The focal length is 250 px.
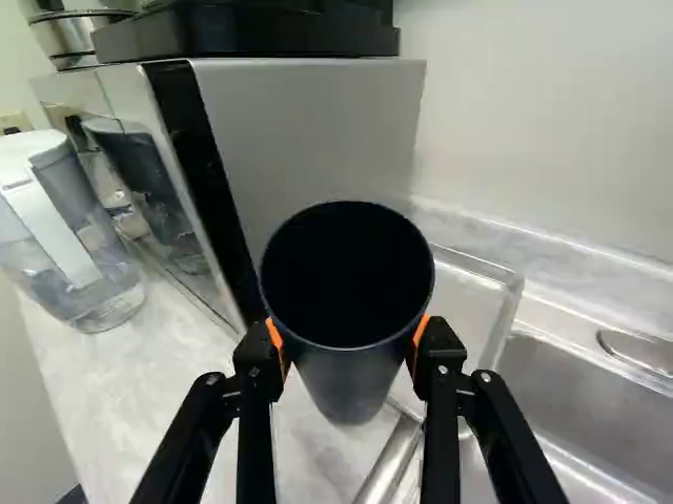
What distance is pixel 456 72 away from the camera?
1.275 ft

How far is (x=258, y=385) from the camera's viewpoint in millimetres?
115

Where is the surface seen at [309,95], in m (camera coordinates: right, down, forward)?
(-0.031, -0.147, 0.218)

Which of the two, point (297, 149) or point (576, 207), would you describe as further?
point (576, 207)

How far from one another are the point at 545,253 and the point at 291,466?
48.0cm

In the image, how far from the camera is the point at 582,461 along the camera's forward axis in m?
0.375

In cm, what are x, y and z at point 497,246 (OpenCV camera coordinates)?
(28.1, -3.0, 45.8)

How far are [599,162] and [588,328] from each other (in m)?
0.244

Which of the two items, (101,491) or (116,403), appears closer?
(101,491)

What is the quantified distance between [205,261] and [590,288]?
0.555 meters

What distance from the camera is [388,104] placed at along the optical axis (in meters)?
0.317

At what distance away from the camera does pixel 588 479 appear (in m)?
0.365

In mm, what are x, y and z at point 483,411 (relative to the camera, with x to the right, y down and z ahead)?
(61, 65, 109)

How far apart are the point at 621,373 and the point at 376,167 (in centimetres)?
43.0

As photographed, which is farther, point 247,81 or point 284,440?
point 284,440

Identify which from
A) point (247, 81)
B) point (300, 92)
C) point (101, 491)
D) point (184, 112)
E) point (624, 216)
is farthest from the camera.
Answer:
point (624, 216)

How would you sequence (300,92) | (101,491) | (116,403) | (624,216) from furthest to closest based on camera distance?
(624,216)
(116,403)
(101,491)
(300,92)

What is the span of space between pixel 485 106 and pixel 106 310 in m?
0.655

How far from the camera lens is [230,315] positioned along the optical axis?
26.2cm

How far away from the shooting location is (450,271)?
0.478 metres

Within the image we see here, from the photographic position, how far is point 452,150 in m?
0.450

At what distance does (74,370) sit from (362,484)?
401 mm

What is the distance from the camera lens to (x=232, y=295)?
238 mm
